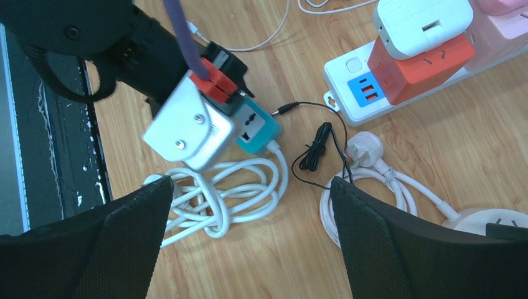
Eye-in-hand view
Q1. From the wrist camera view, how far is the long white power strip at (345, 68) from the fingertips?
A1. It measures 21.4 centimeters.

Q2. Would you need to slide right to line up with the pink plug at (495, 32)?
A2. yes

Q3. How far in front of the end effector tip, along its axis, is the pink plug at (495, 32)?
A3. Around 14.0 centimeters to go.

